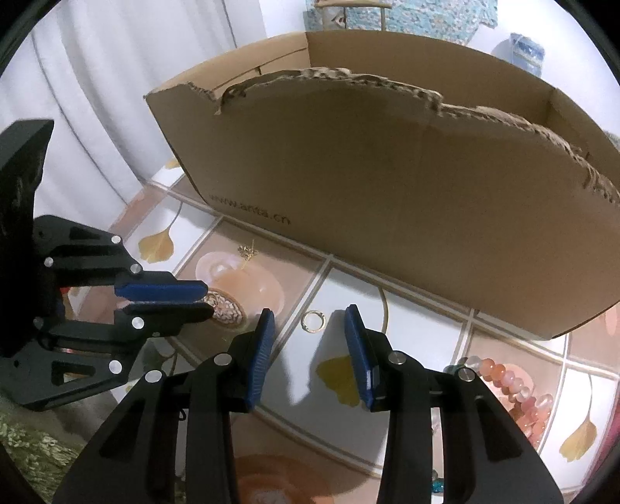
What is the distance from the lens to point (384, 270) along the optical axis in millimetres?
134

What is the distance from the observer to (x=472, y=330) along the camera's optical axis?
0.11 metres

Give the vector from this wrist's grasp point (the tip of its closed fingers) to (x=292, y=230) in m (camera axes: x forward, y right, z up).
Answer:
(0.021, -0.010, 0.053)

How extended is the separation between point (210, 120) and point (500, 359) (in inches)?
8.05

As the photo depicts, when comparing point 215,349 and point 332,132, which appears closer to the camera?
point 332,132

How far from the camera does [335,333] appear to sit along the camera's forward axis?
0.412ft

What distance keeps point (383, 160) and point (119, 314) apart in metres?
0.14

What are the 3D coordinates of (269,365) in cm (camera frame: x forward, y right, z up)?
(12.0, -2.1, -6.0)

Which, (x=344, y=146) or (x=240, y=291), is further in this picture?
(x=240, y=291)

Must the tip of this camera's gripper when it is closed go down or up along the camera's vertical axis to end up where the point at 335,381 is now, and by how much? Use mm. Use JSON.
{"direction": "down", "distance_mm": 29}

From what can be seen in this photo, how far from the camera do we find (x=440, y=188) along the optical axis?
69mm

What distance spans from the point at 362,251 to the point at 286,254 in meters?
0.05

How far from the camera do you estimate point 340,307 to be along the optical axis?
0.437 ft

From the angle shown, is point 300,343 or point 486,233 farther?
point 300,343

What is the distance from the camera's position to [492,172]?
0.05 m

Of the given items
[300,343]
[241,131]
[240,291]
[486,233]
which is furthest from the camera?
[240,291]

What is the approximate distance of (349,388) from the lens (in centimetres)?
10.8

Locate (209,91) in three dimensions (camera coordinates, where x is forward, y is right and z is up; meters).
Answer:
(0.076, -0.042, 0.069)

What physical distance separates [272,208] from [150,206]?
0.17 m

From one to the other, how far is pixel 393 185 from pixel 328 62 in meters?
0.25

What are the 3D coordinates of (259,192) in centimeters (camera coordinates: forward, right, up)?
(13.1, -2.8, 3.6)

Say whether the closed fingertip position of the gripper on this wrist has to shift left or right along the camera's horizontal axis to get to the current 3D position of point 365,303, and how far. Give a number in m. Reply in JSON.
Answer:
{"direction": "right", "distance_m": 0.032}

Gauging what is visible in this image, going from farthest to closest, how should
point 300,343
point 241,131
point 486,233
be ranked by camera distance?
point 300,343, point 241,131, point 486,233

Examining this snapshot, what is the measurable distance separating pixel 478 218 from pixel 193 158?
15.8cm

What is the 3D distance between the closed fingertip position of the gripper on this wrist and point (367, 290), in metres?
0.04

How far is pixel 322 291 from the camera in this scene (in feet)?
0.46

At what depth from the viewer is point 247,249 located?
16.4 cm
